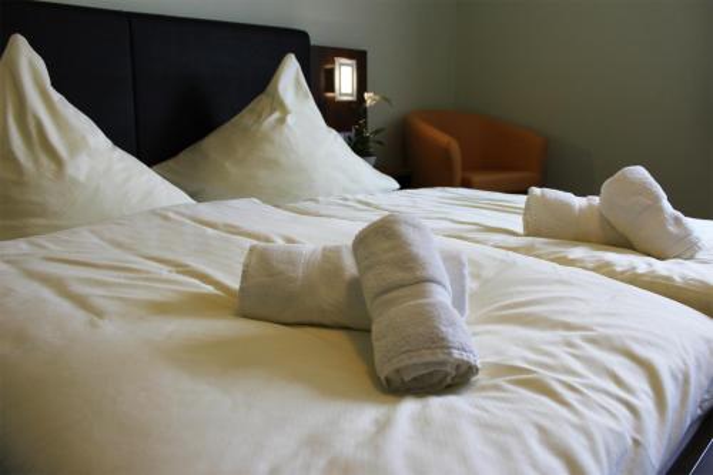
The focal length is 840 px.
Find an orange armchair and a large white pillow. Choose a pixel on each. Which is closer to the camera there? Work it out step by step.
Orange armchair: at (472, 151), depth ≈ 409.3 cm
Large white pillow: at (274, 151), depth ≈ 282.1 cm
Comparison: 282.1 < 409.3
Closer to the camera: large white pillow
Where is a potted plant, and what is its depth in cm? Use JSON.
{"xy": [364, 133], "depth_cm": 343.3}
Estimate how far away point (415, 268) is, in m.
1.729
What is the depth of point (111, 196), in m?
2.429
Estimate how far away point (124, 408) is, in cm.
160.4
